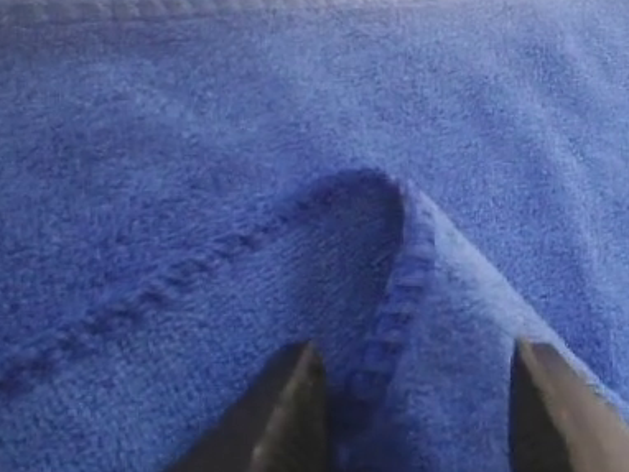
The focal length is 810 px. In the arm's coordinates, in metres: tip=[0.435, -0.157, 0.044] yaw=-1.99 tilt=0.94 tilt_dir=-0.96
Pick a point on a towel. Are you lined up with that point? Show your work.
Towel: pixel (425, 323)
Spot straight below the gripper: (392, 406)
Offset right in the image ≈ 0.004 m
Offset up in the image ≈ 0.013 m
Image right, in the arm's axes = (cos(yaw), sin(yaw)) = (cos(-1.99), sin(-1.99)) = (-0.407, -0.913)
Image up, in the arm's axes = (-sin(yaw), cos(yaw)) = (0.913, -0.407)
Move = offset right × image right + offset up × image up = 0.004 × (-0.407, -0.913) + 0.013 × (0.913, -0.407) = (0.010, -0.009) m
Target = tip + move = (0.435, -0.157) + (0.010, -0.009) = (0.445, -0.166) m
Distance to move = √(0.010² + (-0.009)²) = 0.013 m
Lined up (within 0.02 m)? 0.013 < 0.02, so yes
